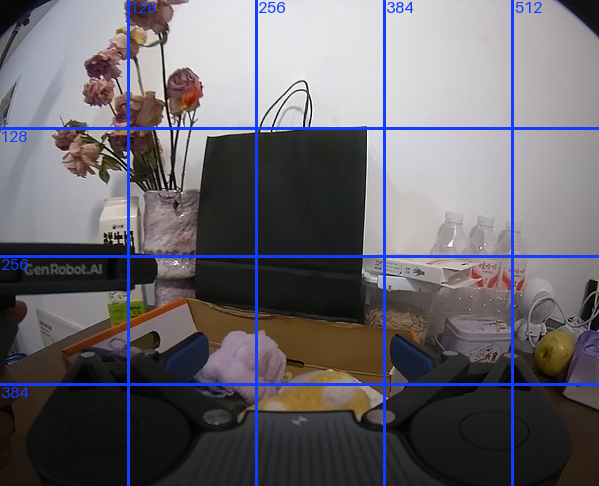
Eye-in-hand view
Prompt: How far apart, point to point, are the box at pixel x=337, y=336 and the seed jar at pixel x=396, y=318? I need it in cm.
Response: 9.8cm

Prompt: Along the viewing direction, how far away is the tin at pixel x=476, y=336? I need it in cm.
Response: 32.0cm

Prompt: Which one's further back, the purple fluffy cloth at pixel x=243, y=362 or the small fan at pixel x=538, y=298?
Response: The small fan

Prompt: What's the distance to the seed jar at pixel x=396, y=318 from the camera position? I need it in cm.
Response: 37.6cm

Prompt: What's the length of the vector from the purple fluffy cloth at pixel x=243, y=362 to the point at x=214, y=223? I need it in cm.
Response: 26.6cm

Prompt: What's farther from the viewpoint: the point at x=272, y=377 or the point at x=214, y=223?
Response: The point at x=214, y=223

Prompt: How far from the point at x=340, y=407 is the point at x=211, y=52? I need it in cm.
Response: 67.7cm

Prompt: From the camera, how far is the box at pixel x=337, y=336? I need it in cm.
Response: 34.1cm

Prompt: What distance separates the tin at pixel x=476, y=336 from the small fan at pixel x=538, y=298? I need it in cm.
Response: 17.2cm

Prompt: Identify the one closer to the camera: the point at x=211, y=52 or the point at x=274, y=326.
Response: The point at x=274, y=326

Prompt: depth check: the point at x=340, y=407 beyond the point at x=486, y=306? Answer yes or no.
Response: No

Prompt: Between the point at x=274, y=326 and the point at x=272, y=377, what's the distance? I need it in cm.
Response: 15.8cm

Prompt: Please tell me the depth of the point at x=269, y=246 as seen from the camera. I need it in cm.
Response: 38.6cm

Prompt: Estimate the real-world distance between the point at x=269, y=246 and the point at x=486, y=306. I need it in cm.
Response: 36.6cm

